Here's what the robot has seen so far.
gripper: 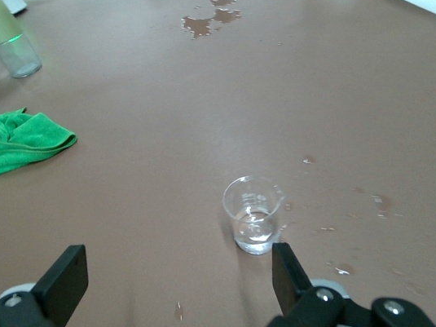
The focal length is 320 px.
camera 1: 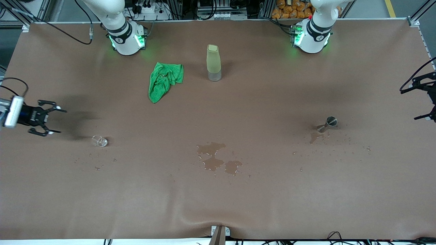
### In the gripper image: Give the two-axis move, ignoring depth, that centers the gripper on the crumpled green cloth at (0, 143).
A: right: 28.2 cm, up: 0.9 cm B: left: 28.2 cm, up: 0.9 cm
B: left: 28.2 cm, up: 0.9 cm

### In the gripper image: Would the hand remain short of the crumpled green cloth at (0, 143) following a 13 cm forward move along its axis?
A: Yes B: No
A: Yes

